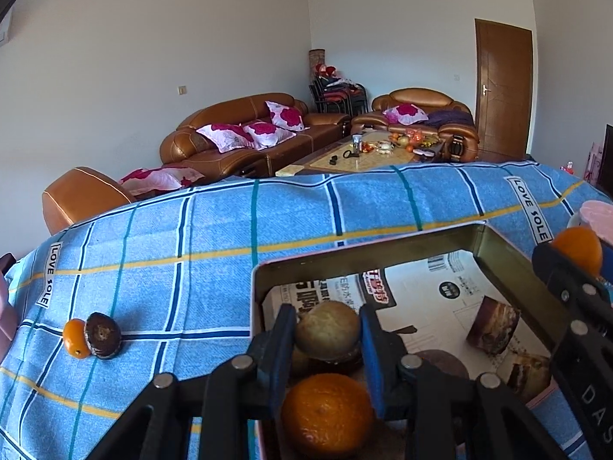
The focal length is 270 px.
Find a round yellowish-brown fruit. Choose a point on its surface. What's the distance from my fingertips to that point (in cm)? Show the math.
Where the fingertips would meet: at (326, 314), depth ≈ 13.1 cm
Round yellowish-brown fruit: at (328, 329), depth ≈ 10.1 cm
Ahead = object depth − fingertip depth = 10.1 − 13.1 = -3.0 cm
Right of the fingertips ≈ 0.1 cm
Down from the fingertips ≈ -0.2 cm
Distance = √(ahead² + right² + down²) = √((-3.0)² + 0.1² + (-0.2)²) = 3.0 cm
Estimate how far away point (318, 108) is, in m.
3.519
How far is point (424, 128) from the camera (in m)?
2.634
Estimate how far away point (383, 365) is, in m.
0.078
